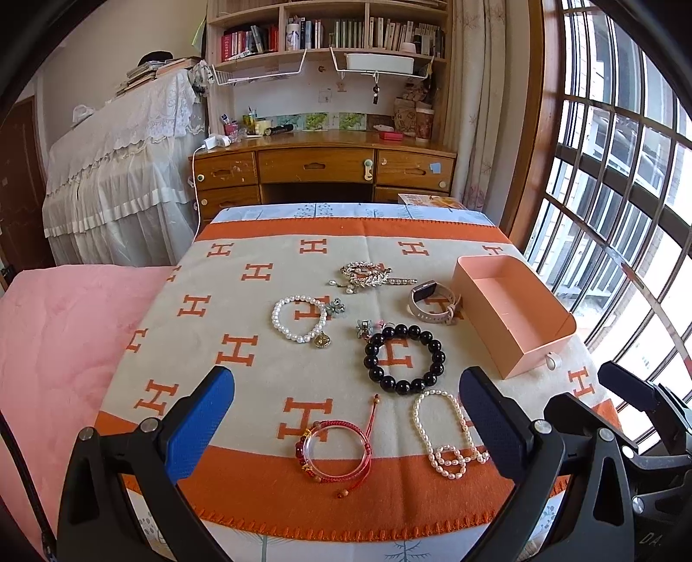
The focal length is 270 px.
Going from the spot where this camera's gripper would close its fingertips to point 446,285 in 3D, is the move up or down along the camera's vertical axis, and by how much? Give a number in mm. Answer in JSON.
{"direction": "up", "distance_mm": 48}

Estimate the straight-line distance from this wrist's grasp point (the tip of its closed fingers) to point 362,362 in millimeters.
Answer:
154

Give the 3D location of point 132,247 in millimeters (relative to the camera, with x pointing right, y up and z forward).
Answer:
(-1176, 258, 1120)

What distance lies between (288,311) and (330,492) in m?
0.222

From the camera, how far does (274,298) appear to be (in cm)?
35.2

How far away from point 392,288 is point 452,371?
0.148 m

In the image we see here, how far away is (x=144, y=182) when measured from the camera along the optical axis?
0.907 metres

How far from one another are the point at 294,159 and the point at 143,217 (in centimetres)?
82.1

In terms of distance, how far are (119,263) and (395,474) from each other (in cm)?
168.7

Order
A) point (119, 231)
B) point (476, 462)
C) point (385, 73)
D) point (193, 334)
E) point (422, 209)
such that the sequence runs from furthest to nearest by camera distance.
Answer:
point (119, 231), point (385, 73), point (422, 209), point (193, 334), point (476, 462)

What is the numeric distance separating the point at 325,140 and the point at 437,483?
1162 mm

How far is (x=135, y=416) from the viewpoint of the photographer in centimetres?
20.2

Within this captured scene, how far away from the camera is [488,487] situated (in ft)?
0.541

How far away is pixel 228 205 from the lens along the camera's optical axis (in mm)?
1114

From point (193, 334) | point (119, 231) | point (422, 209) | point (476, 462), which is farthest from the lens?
point (119, 231)

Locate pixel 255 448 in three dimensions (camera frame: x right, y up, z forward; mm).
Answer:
(-80, -139, 202)

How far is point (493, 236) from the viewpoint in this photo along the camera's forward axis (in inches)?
19.83

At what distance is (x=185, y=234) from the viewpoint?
115.8cm

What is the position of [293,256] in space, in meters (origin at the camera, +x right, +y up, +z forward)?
(-0.083, 0.062, 0.428)

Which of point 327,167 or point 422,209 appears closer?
point 422,209

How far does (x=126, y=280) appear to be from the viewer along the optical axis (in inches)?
23.13

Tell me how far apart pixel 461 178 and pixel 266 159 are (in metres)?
0.832

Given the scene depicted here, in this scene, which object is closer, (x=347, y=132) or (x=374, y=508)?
(x=374, y=508)

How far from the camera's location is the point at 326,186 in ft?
3.563

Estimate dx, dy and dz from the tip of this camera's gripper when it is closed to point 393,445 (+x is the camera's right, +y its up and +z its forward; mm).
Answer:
(44, -101, 77)

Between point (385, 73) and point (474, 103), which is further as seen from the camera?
point (385, 73)

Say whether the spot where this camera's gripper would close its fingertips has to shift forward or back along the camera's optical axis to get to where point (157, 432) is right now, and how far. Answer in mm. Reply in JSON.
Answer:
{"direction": "back", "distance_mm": 72}
